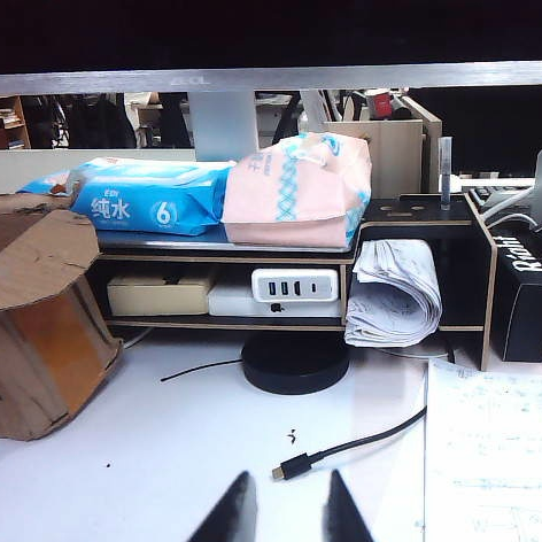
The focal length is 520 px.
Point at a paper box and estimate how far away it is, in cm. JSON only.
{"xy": [44, 349], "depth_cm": 37.5}
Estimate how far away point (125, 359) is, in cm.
50.3
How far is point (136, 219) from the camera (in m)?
0.469
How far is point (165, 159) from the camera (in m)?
0.662
